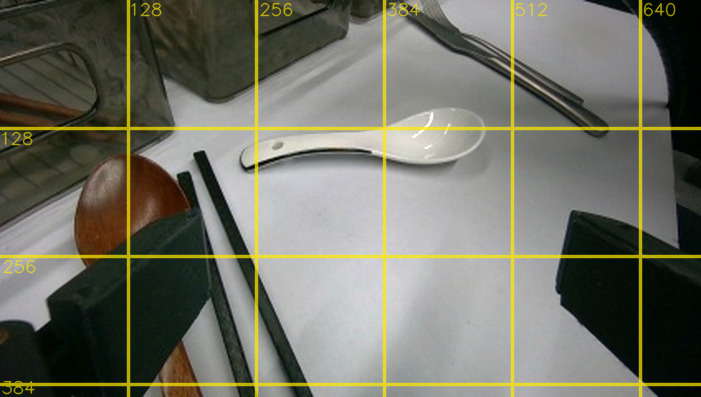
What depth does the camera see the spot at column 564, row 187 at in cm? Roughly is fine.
21 centimeters or so.

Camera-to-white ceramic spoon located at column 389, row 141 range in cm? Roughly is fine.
About 20 centimeters.

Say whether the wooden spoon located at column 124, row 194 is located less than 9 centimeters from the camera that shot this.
No.

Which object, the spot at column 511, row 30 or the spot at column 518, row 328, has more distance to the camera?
Farther: the spot at column 511, row 30

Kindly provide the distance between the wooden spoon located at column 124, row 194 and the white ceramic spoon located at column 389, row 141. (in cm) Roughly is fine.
Approximately 13 centimeters.

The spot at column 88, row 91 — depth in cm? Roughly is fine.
15 centimeters.

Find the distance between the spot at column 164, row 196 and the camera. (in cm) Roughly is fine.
15 centimeters or so.

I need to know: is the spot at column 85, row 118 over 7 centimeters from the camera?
Yes.

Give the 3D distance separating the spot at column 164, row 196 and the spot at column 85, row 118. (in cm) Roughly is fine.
Somewhere around 5 centimeters.

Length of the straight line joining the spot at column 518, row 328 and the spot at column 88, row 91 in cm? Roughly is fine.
About 21 centimeters.

